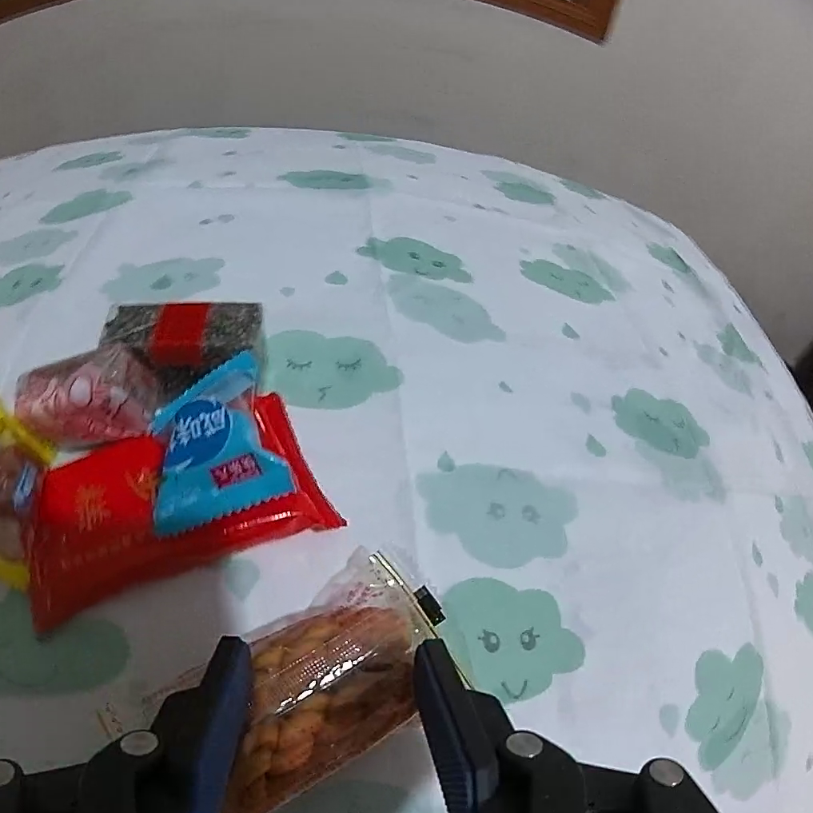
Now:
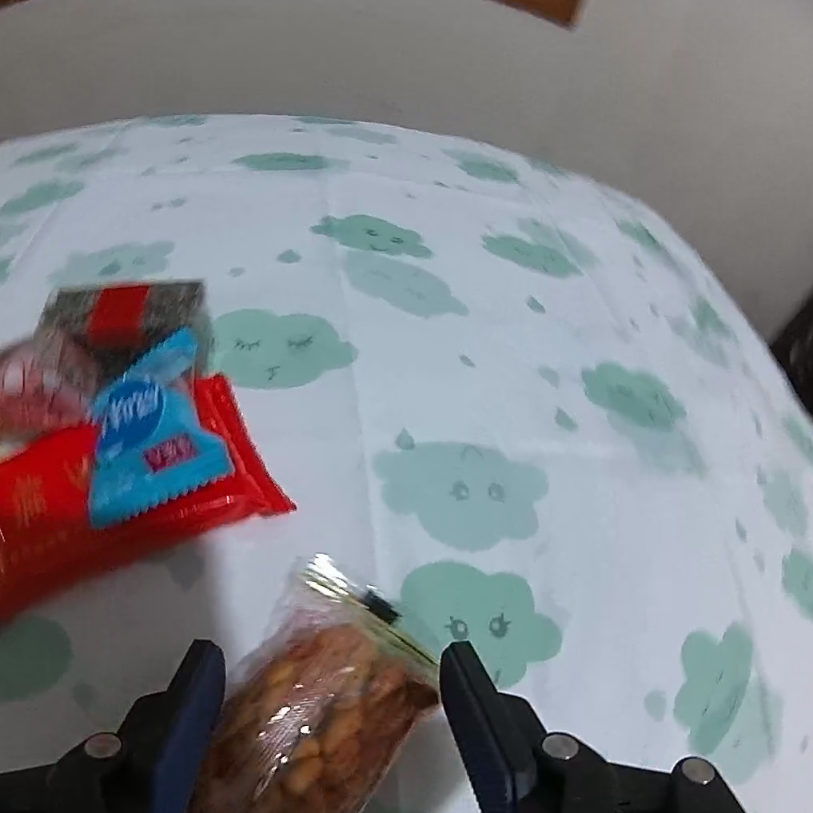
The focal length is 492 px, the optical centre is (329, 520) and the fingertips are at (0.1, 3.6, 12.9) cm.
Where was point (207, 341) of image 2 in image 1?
[262, 361]
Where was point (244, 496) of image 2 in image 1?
[301, 512]
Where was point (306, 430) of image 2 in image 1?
[356, 451]
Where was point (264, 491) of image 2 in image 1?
[318, 507]
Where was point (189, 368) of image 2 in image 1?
[249, 389]
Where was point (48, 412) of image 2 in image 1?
[111, 423]
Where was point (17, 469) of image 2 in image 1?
[80, 476]
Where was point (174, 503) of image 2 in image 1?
[237, 516]
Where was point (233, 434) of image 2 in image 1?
[287, 452]
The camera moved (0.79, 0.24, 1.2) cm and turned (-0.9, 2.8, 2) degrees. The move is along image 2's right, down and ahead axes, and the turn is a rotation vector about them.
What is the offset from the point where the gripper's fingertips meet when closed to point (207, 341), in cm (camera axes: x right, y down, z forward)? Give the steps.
In image 1: (262, 361)
Lens distortion: too large to triangulate
Depth by eye ≈ 17.8 cm
Right of the camera ≈ -4.7 cm
Down from the camera ≈ -6.9 cm
Offset = (right, down, depth) − fingertips = (-4.7, -6.9, 17.8) − (0.1, 3.6, 12.9) = (-4.8, -10.5, 4.9) cm
Between the fingers? no
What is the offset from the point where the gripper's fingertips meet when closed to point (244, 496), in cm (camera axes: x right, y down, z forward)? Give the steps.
In image 1: (301, 512)
Lens distortion: small
Corrected for the turn = (301, 512) rotated by (0.9, -2.8, -2) degrees = (276, 506)
Disparity in x = 276 − 244 = 32 px
Pixels from centre = 276 − 329 = -53 px
Depth = (focal length × move right − pixels from centre × move ahead) ÷ disparity = (492 × 0.79 − (-53) × 1.2) ÷ 32 = (388.68 − (-63.6)) ÷ 32 = 452.28 ÷ 32 = 14.1 cm
Right of the camera = (x − centre x) × depth ÷ focal length = (244 − 329) × 14.1 ÷ 492 = -2.4 cm
Down from the camera = (y − centre y) × depth ÷ focal length = (496 − 520) × 14.1 ÷ 492 = -0.7 cm
Offset = (right, down, depth) − fingertips = (-2.4, -0.7, 14.1) − (0.1, 3.6, 12.9) = (-2.5, -4.3, 1.2) cm
Between the fingers? no
